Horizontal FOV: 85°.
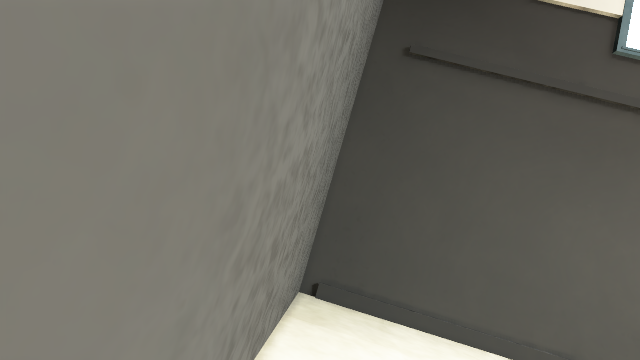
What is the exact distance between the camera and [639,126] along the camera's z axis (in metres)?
2.129

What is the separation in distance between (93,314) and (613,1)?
3.091 metres

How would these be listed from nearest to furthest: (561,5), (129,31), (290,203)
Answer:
(129,31) → (290,203) → (561,5)

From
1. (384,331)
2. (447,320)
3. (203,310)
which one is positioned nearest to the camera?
(203,310)

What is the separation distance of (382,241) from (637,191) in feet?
5.021

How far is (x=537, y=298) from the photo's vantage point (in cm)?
200.3

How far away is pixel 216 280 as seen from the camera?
0.414m

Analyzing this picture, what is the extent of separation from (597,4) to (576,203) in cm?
128.8

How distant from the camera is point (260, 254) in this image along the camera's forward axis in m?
0.630

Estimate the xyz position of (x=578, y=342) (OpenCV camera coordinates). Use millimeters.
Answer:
(1442, 907, 1957)

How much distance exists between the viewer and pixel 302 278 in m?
2.051

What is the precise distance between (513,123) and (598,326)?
48.89 inches

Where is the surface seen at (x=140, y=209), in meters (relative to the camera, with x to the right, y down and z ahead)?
(-0.112, 0.018, 0.218)

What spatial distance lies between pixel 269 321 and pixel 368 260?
3.693ft

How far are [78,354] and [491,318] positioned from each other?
2.225 meters

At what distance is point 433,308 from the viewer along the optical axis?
202.0 cm

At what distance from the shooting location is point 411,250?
207.6 cm

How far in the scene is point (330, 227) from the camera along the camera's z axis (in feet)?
6.952

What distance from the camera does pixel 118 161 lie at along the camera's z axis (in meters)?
0.186

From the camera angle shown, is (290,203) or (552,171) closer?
(290,203)

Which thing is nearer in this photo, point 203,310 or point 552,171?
point 203,310

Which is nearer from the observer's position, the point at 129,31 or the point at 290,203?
the point at 129,31

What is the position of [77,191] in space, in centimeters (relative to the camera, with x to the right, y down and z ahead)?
(-11.3, 0.5, 16.3)
